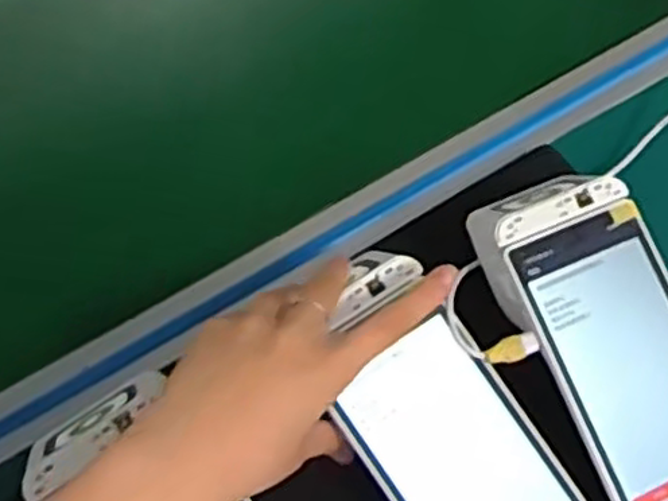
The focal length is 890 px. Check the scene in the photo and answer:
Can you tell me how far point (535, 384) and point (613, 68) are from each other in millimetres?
259

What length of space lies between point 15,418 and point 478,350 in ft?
0.872

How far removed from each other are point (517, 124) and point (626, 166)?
0.263ft

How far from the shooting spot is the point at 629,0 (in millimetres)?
804

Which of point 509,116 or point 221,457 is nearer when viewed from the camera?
point 221,457

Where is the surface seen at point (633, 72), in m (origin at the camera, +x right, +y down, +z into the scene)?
(0.204, -0.122, 0.590)

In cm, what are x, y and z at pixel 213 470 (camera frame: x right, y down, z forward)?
(-4.9, 9.1, 37.1)

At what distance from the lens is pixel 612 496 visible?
1.419ft

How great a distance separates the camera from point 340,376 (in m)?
0.407

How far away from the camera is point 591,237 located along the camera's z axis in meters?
0.465

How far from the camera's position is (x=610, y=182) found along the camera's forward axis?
47.1 cm

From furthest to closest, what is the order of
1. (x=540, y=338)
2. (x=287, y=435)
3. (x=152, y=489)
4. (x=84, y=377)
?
1. (x=84, y=377)
2. (x=540, y=338)
3. (x=287, y=435)
4. (x=152, y=489)

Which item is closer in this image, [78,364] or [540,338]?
[540,338]

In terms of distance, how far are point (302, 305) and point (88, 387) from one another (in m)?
0.160

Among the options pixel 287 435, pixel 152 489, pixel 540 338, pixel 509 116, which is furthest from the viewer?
pixel 509 116

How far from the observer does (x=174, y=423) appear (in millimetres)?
371

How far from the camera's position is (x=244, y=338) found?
0.404 metres

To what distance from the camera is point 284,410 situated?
393 millimetres

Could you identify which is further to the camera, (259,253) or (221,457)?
(259,253)

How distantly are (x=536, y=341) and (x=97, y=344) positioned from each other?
25.6 cm

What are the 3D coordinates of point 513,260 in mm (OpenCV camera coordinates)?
(95, 5, 461)

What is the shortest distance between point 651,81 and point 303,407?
349 mm

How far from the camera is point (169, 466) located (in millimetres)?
362
